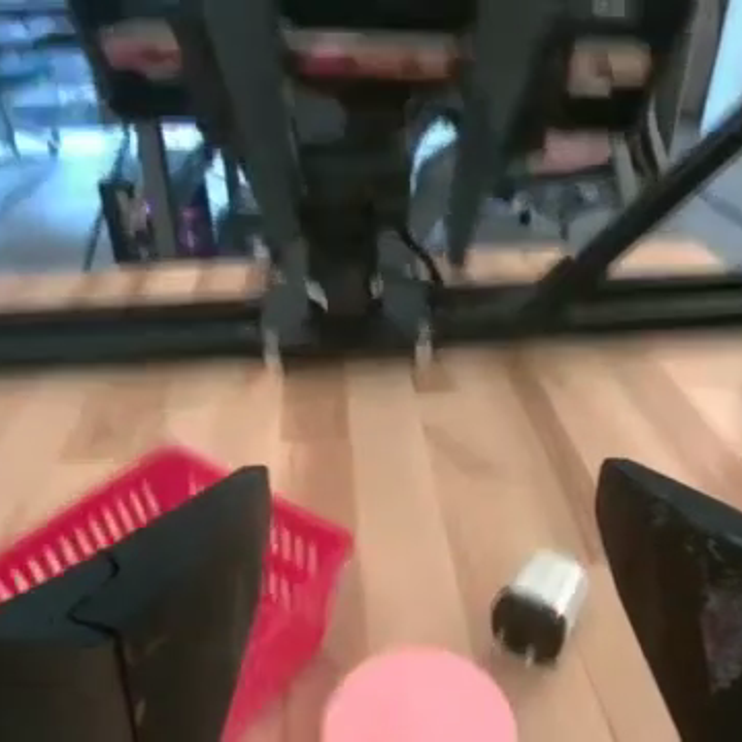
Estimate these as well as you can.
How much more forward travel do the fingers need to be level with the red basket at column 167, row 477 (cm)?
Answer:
approx. 17.4 cm
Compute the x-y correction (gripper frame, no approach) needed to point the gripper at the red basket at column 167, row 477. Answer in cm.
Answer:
10.8 cm left; 9.2 cm down
